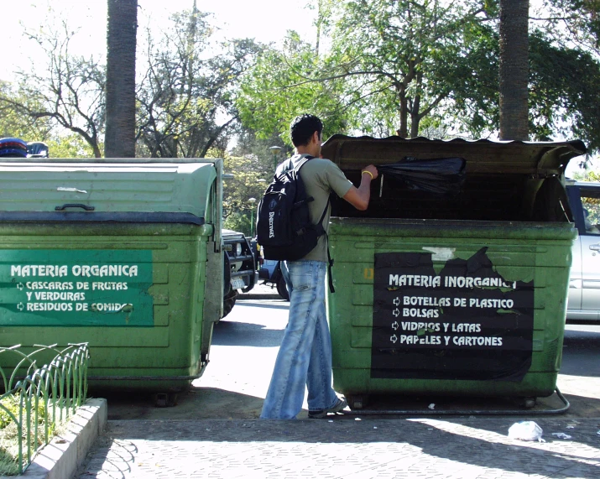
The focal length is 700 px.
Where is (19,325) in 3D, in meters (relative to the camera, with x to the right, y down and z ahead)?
(-1.97, 0.60, 4.89)

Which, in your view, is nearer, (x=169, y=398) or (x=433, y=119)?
(x=169, y=398)

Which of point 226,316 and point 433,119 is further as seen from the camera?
point 433,119

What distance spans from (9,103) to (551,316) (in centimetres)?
2650

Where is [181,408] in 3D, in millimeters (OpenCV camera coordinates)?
(-888, 1266, 5227)

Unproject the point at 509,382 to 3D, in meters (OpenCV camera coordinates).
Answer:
(1.44, 0.98, 4.77)

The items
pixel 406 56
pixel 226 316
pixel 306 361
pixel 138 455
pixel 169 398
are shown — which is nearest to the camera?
pixel 138 455

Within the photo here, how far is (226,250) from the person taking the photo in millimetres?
10641

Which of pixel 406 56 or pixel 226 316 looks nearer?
pixel 226 316

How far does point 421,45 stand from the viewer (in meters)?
16.4

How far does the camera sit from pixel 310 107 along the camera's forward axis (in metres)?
18.2

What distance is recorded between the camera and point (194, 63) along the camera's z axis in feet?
99.3

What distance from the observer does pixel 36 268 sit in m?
4.86

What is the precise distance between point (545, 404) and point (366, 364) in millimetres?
1493

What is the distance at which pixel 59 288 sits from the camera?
16.0ft

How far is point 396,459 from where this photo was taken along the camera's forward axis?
3.49 m

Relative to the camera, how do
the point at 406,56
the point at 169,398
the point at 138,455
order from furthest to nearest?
1. the point at 406,56
2. the point at 169,398
3. the point at 138,455

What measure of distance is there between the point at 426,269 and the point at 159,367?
1.98m

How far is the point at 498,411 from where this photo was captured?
15.5 ft

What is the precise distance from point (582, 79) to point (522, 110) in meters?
8.88

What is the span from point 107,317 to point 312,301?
152 centimetres

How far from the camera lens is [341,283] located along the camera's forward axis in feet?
15.5

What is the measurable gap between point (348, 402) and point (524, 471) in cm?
175
